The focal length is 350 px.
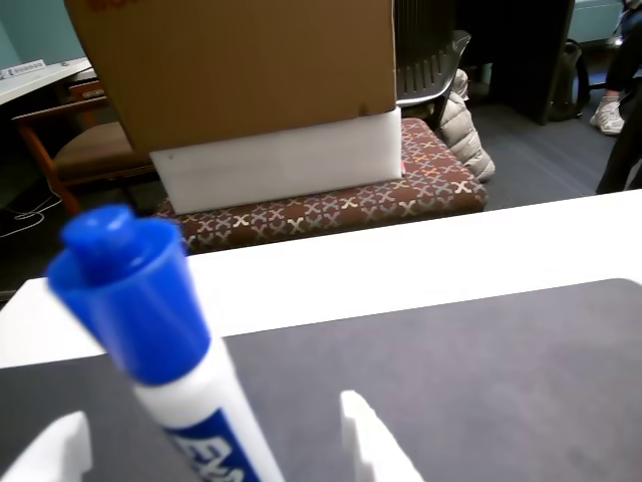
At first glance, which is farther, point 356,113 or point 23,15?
point 23,15

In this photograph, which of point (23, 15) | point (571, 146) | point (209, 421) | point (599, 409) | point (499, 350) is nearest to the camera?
point (209, 421)

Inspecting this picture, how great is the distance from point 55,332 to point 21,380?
3.3 centimetres

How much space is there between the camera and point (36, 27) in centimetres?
206.3

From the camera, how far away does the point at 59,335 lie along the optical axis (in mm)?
207

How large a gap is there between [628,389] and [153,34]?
569mm

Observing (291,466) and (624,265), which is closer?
(291,466)

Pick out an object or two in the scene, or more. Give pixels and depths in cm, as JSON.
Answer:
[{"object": "cardboard box", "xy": [240, 60], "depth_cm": 47.2}, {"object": "patterned seat", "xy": [331, 195], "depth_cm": 58.7}, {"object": "marker", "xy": [159, 331], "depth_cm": 5.3}]

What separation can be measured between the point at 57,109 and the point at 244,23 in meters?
1.086

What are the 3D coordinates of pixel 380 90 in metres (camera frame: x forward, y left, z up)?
(0.503, -0.089, 0.224)

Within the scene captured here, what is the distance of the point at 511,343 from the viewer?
159mm

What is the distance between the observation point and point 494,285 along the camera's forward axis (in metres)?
0.189

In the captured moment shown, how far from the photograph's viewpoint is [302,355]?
0.558 feet

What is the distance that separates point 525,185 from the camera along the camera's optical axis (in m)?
1.544

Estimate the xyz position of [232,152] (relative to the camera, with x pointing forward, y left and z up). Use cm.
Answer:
(54.9, 13.7, 14.8)

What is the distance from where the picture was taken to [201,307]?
6.1 centimetres

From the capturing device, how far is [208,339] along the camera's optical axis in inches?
2.47
